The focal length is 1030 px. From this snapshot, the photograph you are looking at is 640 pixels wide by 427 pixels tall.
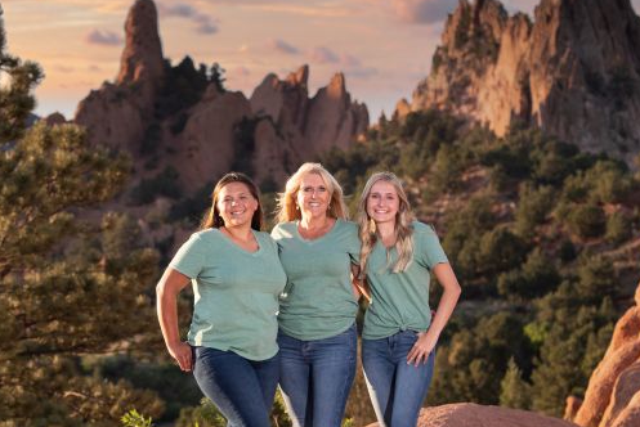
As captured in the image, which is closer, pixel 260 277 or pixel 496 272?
pixel 260 277

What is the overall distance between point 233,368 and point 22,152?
15283mm

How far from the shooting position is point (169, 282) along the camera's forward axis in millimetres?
5696

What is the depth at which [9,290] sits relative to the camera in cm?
1783

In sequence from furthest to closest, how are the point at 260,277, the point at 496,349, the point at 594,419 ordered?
the point at 496,349
the point at 594,419
the point at 260,277

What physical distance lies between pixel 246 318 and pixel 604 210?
57062 mm

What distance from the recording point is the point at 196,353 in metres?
5.82

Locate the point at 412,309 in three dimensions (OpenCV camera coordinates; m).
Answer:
(0.51, 0.54, 5.84)

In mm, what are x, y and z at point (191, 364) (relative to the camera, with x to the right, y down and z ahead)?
(-734, 865, 5856)

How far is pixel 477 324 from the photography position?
164ft

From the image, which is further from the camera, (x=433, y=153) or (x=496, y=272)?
(x=433, y=153)

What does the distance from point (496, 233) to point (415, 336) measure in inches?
2104

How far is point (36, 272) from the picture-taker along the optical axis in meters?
18.4

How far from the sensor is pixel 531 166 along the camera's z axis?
71.7m

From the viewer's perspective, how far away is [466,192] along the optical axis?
7023 centimetres

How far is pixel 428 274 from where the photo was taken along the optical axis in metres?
6.06

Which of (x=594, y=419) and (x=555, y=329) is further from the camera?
(x=555, y=329)

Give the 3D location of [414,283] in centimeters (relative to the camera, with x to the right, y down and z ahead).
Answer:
(52, 39, 588)

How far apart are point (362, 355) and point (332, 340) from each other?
1.04 feet

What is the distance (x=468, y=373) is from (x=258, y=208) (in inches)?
1410

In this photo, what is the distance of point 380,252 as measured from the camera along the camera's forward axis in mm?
5878

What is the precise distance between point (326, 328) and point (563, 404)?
3021cm

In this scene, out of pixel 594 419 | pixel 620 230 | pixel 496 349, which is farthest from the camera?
pixel 620 230
